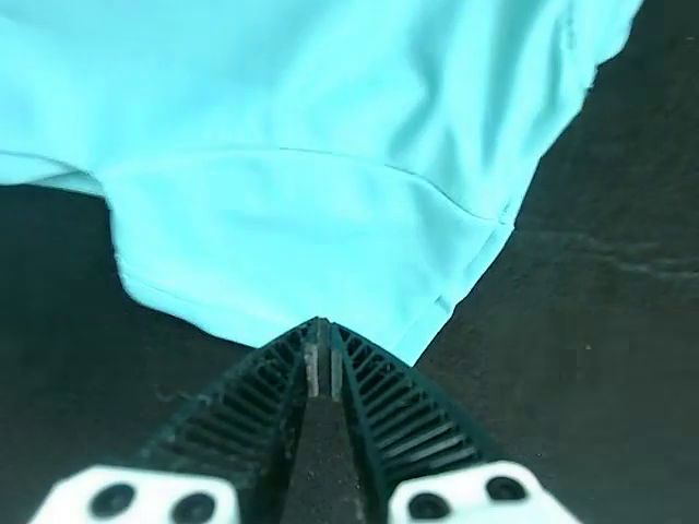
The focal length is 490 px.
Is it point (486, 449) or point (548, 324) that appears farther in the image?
point (548, 324)

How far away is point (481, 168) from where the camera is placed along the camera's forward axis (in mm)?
188

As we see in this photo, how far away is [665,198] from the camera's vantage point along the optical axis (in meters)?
0.189

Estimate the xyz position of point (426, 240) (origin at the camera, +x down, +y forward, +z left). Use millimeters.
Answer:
(-6, 199, -33)

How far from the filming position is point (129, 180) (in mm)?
193

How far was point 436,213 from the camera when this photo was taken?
0.640 feet

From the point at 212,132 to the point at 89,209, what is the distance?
62 millimetres

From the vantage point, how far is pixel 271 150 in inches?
7.41

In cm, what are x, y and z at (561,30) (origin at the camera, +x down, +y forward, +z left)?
(-7.6, 16.9, -7.4)

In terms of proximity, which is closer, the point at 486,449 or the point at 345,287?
the point at 486,449

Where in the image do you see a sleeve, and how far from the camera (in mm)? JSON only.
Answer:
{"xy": [295, 251], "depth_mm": 203}

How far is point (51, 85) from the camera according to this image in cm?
18.1

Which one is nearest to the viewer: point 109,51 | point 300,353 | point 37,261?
point 300,353

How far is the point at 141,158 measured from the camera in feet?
0.625

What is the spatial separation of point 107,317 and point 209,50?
122 millimetres

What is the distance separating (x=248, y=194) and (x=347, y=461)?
138 millimetres

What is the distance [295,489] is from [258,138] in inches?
6.81

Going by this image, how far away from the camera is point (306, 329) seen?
0.422 ft
